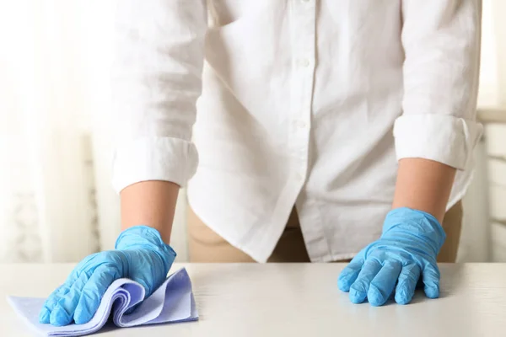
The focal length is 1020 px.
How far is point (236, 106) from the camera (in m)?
1.516
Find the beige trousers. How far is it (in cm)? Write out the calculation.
Position in the image: (294, 239)
Endpoints: (188, 244), (459, 234)
Span in the image = sqrt((459 - 188)**2 + (244 - 234)**2) = 271 px
Actual span ~ 41.1 cm
Depth = focal length * actual span / span in the image = 1020 * 41.1 / 271 = 154.7 cm
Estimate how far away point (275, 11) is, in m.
1.443
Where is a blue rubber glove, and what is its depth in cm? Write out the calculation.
Position in the image: (104, 270)
Endpoints: (39, 318), (164, 243)
Span in the image = sqrt((164 - 39)**2 + (318 - 243)**2) = 146 px
Actual span ~ 17.3 cm
Depth = focal length * actual span / span in the image = 1020 * 17.3 / 146 = 120.9 cm
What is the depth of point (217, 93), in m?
1.527
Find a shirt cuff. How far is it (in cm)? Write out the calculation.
Position in the image: (437, 138)
Endpoints: (394, 134), (476, 142)
Span in the image = sqrt((476 - 394)**2 + (142 - 134)**2) = 82 px
Actual span ~ 11.1 cm
Depth = focal length * actual span / span in the image = 1020 * 11.1 / 82 = 138.1 cm
